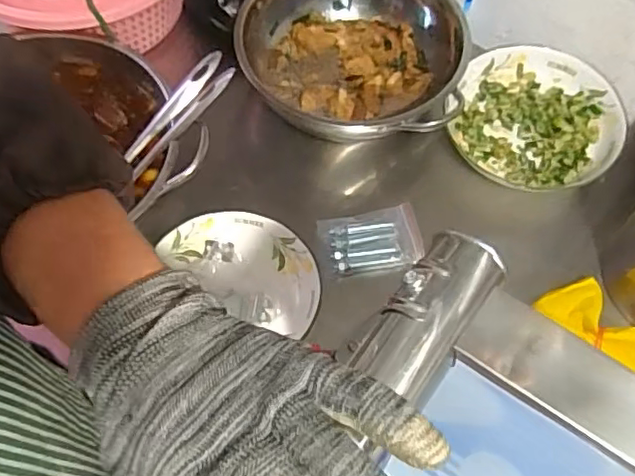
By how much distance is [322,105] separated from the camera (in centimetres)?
73.4

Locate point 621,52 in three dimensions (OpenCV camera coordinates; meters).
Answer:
(0.344, -0.204, 0.726)

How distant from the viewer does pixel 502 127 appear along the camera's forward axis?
2.405 feet

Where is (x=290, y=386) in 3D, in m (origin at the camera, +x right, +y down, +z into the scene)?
(-0.010, 0.055, 0.211)

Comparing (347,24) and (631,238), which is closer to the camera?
(631,238)

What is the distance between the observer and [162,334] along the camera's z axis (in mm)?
241

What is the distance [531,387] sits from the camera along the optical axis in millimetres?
237

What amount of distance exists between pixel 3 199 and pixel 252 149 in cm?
48.9

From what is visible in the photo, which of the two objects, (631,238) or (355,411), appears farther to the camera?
(631,238)

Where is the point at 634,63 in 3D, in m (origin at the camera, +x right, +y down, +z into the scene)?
(0.358, -0.191, 0.723)

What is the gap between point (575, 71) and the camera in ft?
2.484

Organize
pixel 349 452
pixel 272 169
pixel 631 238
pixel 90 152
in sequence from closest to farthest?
pixel 349 452
pixel 90 152
pixel 631 238
pixel 272 169

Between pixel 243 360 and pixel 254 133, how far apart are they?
1.844 ft

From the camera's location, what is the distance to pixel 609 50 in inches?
28.95

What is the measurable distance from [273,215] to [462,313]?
41.0 centimetres

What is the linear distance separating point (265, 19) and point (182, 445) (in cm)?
65.6

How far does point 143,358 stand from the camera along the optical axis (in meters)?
0.232

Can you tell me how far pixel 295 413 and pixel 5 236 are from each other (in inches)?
6.57

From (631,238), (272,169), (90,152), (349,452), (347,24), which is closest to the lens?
(349,452)

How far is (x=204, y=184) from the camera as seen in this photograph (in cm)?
71.7

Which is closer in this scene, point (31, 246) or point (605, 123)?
point (31, 246)

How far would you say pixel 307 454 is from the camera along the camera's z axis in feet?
0.642

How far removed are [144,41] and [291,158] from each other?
23.4 cm
